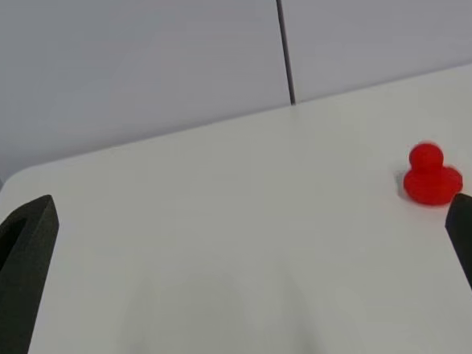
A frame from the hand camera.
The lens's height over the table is 26 centimeters.
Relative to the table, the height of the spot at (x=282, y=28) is 9 centimeters.
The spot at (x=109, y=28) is 14 centimeters above the table.
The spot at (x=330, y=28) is 8 centimeters above the table.
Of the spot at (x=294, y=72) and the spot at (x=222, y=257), the spot at (x=222, y=257) is lower.
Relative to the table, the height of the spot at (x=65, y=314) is 0 centimeters.
